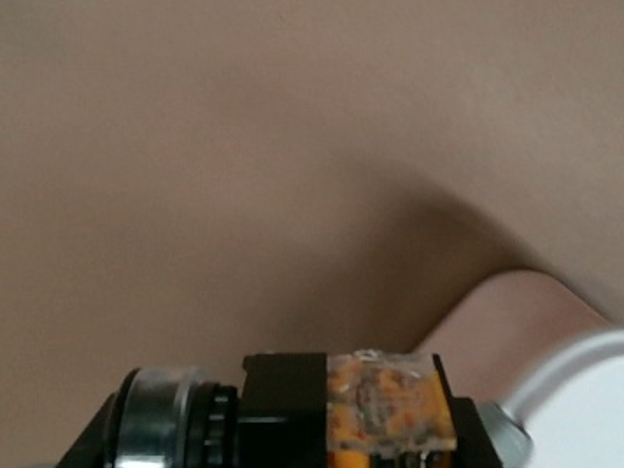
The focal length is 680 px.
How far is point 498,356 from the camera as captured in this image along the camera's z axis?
1.295ft

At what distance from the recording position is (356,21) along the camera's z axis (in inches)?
16.23

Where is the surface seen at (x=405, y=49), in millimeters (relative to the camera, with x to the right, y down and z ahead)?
(60, -117, 422)

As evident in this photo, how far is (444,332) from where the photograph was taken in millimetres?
469

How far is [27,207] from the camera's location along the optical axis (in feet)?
1.41

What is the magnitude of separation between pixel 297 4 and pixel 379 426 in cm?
33.0

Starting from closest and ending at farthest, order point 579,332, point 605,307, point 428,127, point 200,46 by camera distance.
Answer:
1. point 579,332
2. point 200,46
3. point 428,127
4. point 605,307

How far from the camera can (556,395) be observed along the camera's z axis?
0.34 metres

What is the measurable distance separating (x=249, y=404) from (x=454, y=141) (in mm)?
351

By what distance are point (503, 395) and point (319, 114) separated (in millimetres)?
201

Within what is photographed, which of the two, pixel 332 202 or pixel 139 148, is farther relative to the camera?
pixel 332 202

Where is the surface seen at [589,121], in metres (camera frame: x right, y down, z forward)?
(0.191, -0.077, 0.455)

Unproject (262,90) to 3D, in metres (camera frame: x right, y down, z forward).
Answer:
(-0.031, -0.090, 0.421)

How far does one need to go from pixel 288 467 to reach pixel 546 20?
15.15 inches

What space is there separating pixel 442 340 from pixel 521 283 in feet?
0.21

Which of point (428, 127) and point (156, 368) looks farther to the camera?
point (428, 127)

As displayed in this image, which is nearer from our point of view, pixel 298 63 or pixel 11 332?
pixel 298 63

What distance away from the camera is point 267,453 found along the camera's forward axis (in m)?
0.12

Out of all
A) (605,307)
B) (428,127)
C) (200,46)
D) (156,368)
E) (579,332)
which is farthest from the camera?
(605,307)

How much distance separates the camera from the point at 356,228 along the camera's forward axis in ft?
1.52

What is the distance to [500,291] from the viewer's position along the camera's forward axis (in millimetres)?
452

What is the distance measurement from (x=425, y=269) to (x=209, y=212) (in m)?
0.16

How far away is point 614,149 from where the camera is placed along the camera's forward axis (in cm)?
46.5
